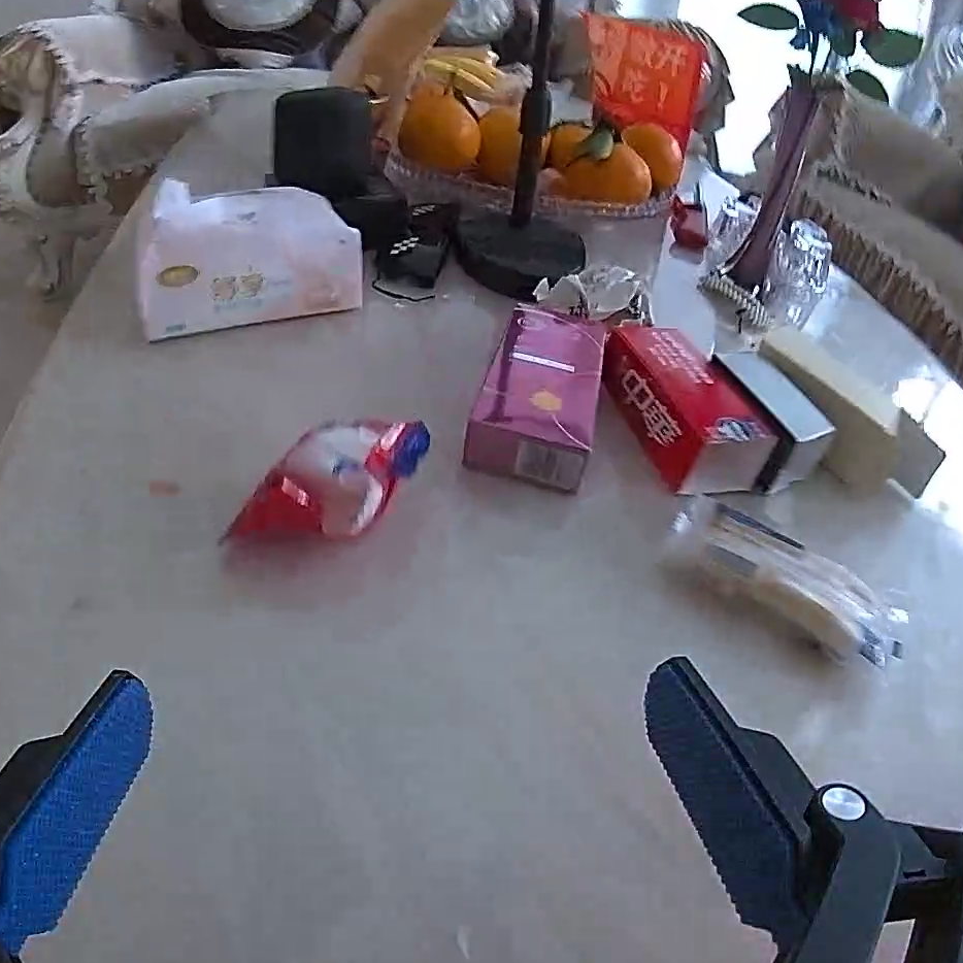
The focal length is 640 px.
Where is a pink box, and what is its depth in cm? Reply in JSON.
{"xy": [531, 426], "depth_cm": 27.6}
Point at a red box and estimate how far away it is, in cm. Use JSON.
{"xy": [703, 435], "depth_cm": 26.9}
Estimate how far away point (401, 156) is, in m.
0.50
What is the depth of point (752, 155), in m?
1.20
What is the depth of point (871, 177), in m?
0.96
